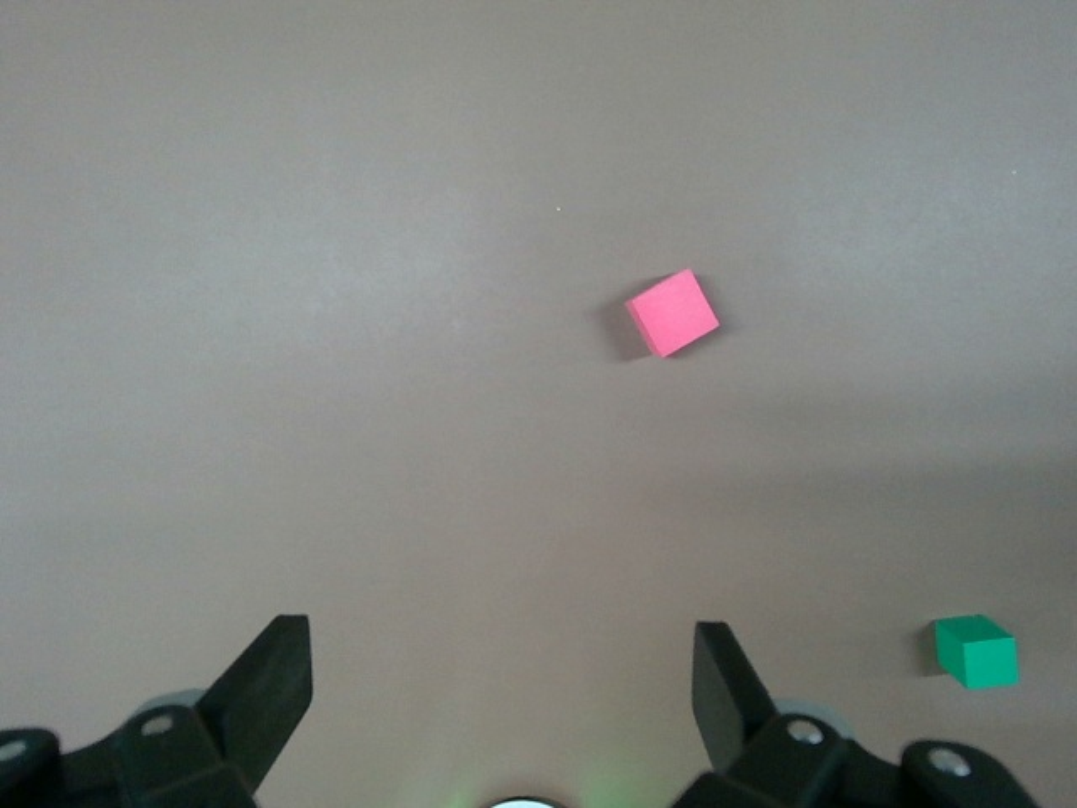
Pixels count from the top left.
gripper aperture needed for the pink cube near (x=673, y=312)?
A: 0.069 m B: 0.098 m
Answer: A
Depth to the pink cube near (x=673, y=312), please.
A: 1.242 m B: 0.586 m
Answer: B
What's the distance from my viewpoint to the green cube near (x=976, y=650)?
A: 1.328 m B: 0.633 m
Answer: B
